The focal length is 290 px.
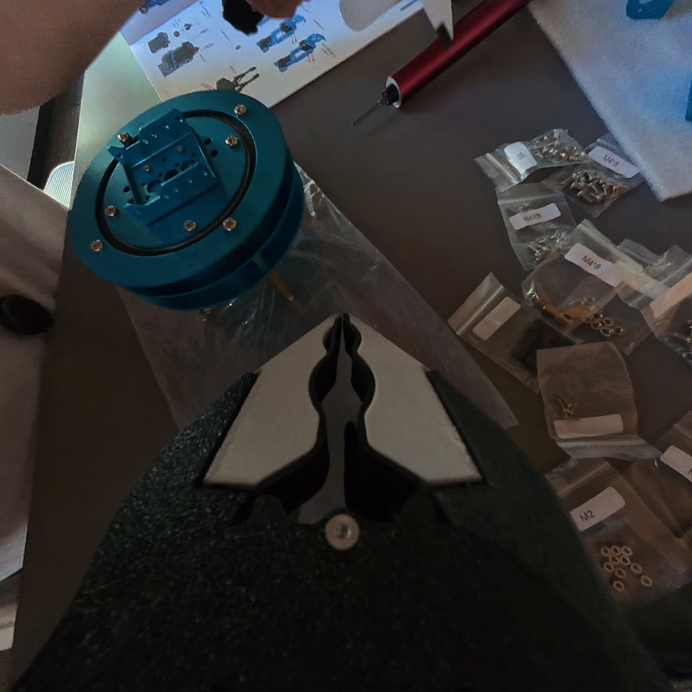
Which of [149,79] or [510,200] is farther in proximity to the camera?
[149,79]

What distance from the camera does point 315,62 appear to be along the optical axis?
10.41 inches

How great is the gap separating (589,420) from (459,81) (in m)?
0.260

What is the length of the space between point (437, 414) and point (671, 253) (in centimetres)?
18.1

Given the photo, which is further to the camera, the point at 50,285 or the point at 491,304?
the point at 50,285

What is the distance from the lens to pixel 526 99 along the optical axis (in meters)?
0.211

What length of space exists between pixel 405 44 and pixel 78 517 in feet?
1.427

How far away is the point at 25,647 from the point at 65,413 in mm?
134

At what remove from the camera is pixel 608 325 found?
0.159 m

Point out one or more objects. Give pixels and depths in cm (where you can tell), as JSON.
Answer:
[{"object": "blue round disc assembly", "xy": [180, 202], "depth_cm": 13.8}, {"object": "clear plastic bag", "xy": [337, 262]}]

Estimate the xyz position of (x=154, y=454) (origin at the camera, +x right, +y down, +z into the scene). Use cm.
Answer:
(-12.4, 7.0, 18.8)

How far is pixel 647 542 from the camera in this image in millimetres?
130

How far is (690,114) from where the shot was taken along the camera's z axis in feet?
0.580

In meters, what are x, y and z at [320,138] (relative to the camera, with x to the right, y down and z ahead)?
(-0.021, -0.171, 0.239)

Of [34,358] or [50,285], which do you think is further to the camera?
[50,285]

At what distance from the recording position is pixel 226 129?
0.487ft

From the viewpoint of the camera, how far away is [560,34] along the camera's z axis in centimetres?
21.8

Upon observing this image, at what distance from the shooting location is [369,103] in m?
0.239
